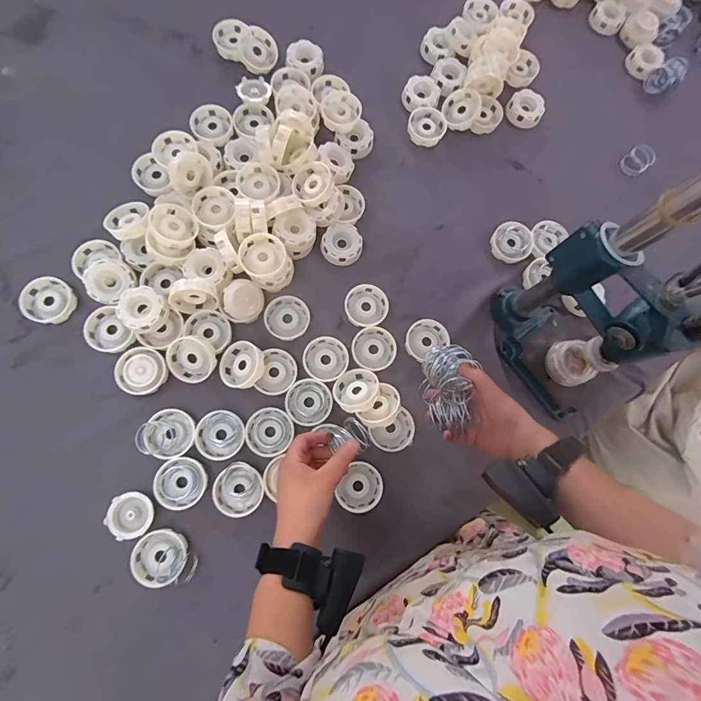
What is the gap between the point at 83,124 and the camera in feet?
2.237

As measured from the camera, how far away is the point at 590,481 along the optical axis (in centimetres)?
36.7

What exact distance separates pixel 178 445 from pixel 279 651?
337 millimetres

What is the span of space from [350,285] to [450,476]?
323mm

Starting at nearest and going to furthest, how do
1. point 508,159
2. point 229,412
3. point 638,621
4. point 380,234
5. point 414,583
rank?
point 638,621 → point 414,583 → point 229,412 → point 380,234 → point 508,159

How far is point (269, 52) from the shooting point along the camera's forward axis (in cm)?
68.0

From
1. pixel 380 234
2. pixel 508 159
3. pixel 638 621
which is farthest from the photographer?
pixel 508 159

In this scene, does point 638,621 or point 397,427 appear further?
point 397,427

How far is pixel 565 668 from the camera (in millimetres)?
188

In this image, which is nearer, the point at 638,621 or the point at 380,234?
the point at 638,621

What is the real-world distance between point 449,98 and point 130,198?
583 millimetres

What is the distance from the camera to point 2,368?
595 mm

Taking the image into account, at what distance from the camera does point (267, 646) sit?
30.4 cm

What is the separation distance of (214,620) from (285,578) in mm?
363

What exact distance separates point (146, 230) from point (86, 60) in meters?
0.389

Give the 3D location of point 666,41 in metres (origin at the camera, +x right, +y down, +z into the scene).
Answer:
(0.609, -0.596, 0.746)

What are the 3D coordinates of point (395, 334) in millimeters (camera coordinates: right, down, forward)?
(70, -25, 602)

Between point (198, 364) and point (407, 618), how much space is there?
421 millimetres

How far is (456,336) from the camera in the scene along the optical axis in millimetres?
614

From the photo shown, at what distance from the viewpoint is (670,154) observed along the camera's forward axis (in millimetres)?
745

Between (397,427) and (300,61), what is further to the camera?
(300,61)

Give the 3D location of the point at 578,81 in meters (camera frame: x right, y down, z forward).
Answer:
(0.433, -0.510, 0.734)

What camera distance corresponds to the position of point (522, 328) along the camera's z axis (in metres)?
0.594
